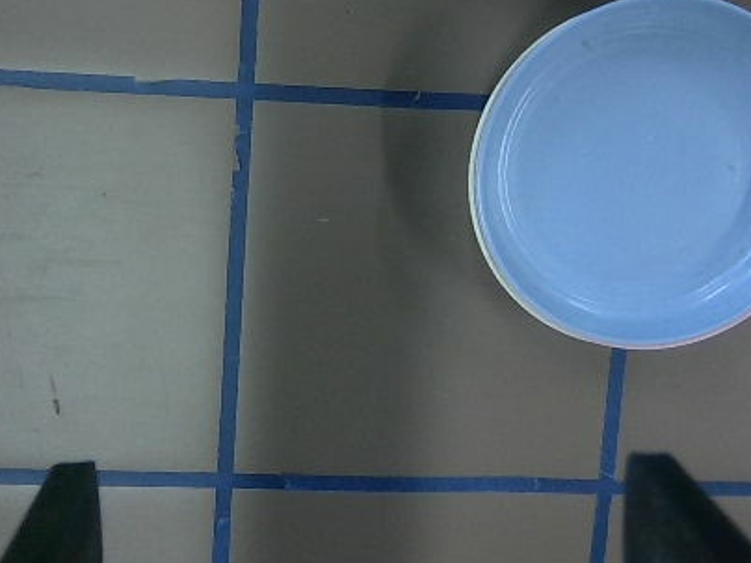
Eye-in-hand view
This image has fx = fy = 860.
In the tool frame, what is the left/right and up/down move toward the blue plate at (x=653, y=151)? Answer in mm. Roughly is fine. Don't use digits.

Right two hundred three millimetres, up twenty-seven millimetres

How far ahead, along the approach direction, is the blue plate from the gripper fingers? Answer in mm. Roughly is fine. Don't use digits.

Three hundred sixty-three millimetres

